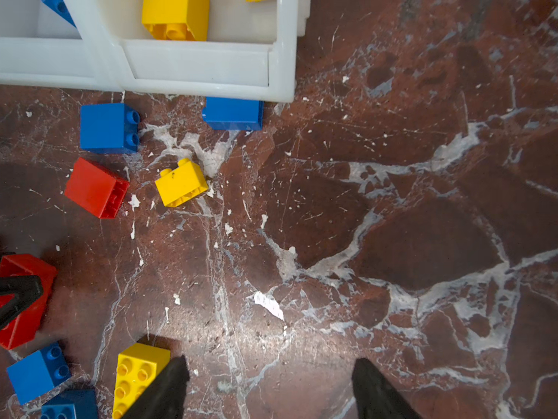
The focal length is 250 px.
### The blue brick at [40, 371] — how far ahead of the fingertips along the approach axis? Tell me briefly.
Looks like 7.4 cm.

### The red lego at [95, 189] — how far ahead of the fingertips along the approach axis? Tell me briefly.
Looks like 12.6 cm.

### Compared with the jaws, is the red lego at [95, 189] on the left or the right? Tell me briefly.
Left, I think.

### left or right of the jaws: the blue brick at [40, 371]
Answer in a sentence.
The answer is left.

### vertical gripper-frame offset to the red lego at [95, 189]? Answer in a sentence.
Offset is 2.2 cm up.

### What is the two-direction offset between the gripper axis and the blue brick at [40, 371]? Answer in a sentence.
It's 18.3 cm left and 10.6 cm down.

